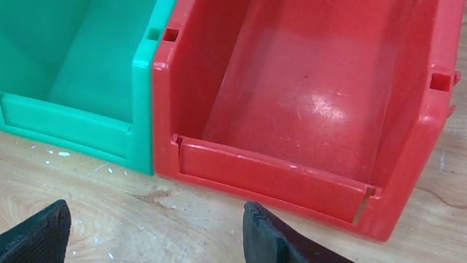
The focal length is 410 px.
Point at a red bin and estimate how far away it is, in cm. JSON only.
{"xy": [304, 75], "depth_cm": 25.0}
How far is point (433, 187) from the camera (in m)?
0.214
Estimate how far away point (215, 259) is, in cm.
23.2
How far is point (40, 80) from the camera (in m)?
0.286
